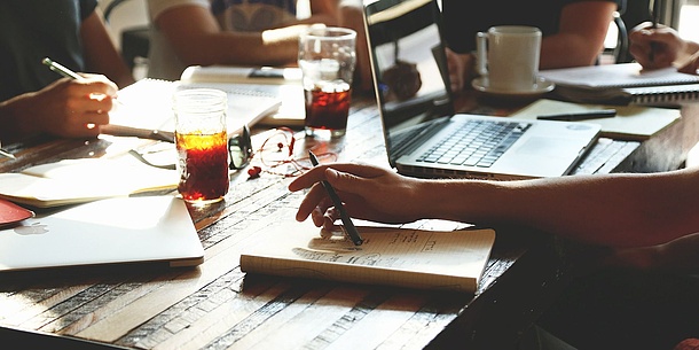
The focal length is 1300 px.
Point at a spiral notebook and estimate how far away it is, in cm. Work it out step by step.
Location: (159, 115)
Edges: (111, 113), (281, 101)
Size in the image = √((281 − 111)² + (113 − 101)²) = 170 px
Physical size ≈ 20.9 cm
Depth = focal length × physical size / size in the image = 1300 × 20.9 / 170 = 159.8 cm
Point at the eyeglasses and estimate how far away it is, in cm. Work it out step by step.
Location: (234, 153)
Edges: (128, 153), (251, 148)
Size in the image = √((251 − 128)² + (153 − 148)²) = 123 px
Physical size ≈ 13.5 cm
Depth = focal length × physical size / size in the image = 1300 × 13.5 / 123 = 142.7 cm
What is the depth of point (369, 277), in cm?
111.7
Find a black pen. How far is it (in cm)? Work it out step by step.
Location: (339, 207)
Edges: (309, 150), (360, 245)
Size in the image = √((360 − 309)² + (245 − 150)²) = 108 px
Physical size ≈ 9.7 cm
Depth = focal length × physical size / size in the image = 1300 × 9.7 / 108 = 116.8 cm
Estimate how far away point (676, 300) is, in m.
1.452
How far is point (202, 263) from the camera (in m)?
1.159
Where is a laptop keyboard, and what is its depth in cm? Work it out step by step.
Location: (476, 144)
Edges: (417, 160), (529, 125)
Size in the image = √((529 − 417)² + (160 − 125)²) = 117 px
Physical size ≈ 13.4 cm
Depth = focal length × physical size / size in the image = 1300 × 13.4 / 117 = 148.9 cm
